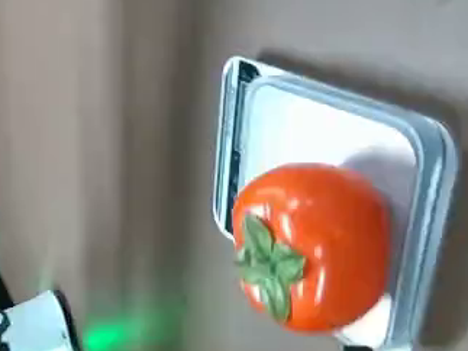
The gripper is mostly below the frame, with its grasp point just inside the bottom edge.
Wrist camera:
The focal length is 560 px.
Does the TCP fall short of the tomato at (312, 224) after 0.21 meters along its heading? (Y/N) Answer: N
How much higher or lower than the tool line is the tomato at (312, 224), as seen by the wrist camera (metres)? Reply in plain English. Answer: 0.010 meters up in the tool frame.
Based on this wrist cam shot, is the tomato at (312, 224) left of where the TCP is now? (Y/N) Answer: N
